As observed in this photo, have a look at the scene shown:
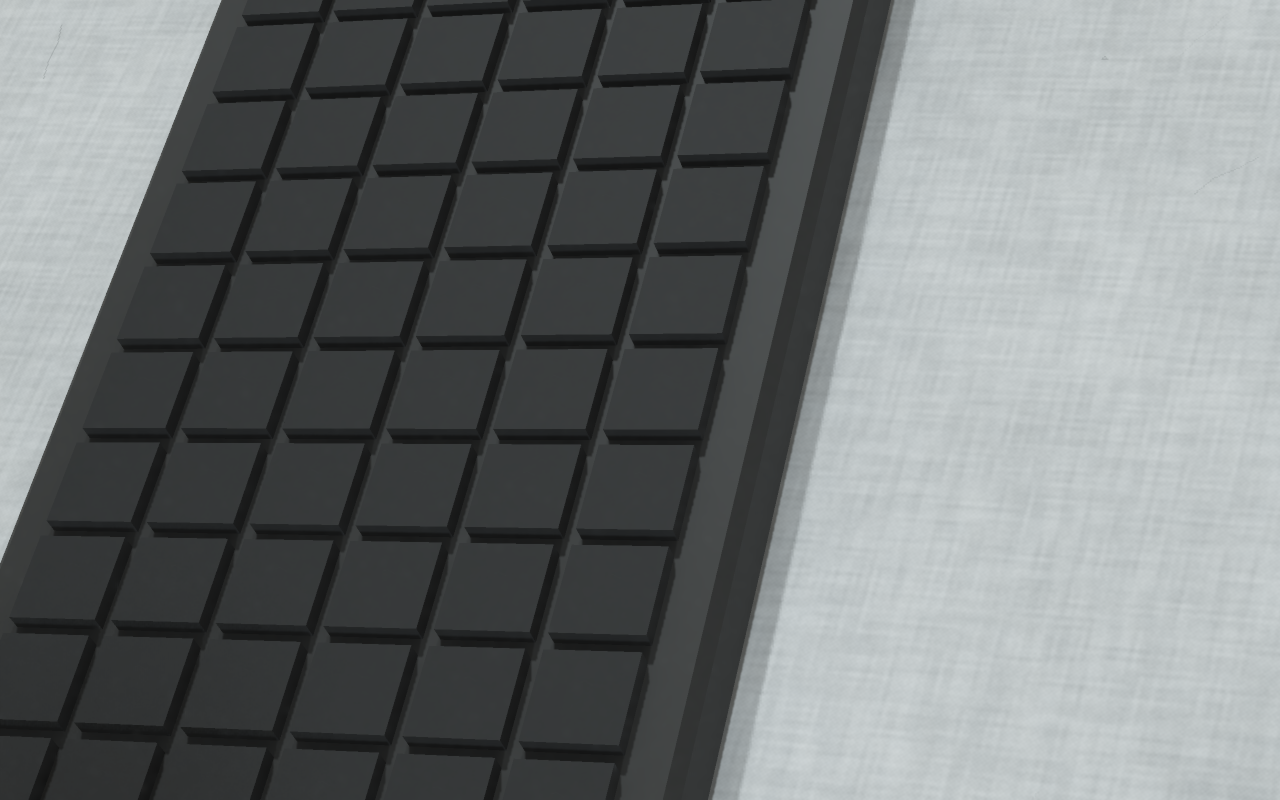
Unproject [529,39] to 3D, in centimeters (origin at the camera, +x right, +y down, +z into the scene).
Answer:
(-2.0, -6.4, 54.8)

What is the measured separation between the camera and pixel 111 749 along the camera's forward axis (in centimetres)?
47.9

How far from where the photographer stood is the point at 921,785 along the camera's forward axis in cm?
45.2

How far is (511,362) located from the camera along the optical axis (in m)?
0.507

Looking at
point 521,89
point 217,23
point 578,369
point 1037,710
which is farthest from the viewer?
point 217,23

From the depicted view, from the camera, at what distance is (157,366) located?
0.526 metres

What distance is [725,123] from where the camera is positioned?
521 millimetres

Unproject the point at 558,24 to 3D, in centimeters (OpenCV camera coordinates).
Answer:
(-1.4, -6.7, 54.8)

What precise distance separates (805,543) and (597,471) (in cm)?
3.5

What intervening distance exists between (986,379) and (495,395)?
3.14 inches

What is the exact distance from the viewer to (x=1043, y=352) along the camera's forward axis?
19.43 inches

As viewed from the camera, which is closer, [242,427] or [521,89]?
[242,427]

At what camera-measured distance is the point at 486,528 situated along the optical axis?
1.587 feet

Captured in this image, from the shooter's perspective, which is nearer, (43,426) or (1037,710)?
(1037,710)

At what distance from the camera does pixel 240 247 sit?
0.541m

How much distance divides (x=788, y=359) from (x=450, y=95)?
0.090 meters

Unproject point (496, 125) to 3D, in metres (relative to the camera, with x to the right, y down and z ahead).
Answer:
(-0.025, -0.048, 0.537)

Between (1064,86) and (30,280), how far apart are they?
0.194 metres

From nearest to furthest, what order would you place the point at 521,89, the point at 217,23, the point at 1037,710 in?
the point at 1037,710 → the point at 521,89 → the point at 217,23

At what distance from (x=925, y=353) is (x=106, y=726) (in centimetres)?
14.4

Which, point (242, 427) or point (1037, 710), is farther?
point (242, 427)

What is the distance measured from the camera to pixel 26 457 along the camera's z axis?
1.793 feet

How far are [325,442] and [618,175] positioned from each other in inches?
2.64
